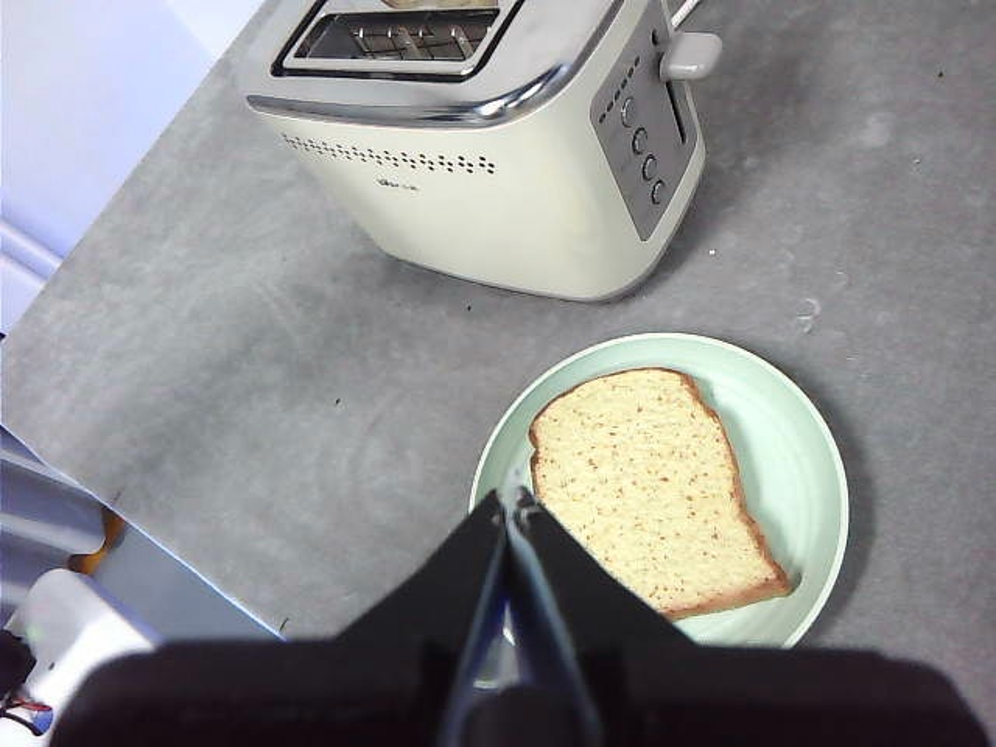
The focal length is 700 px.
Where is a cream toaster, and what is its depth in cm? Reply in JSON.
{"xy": [498, 173], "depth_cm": 36.4}
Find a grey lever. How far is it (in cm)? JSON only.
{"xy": [688, 58], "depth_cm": 37.1}
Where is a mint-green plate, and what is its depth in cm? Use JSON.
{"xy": [802, 452], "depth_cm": 36.8}
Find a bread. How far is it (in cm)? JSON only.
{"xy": [652, 484], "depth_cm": 38.0}
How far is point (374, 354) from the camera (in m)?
0.538
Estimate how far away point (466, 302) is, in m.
0.524
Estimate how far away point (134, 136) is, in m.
1.423
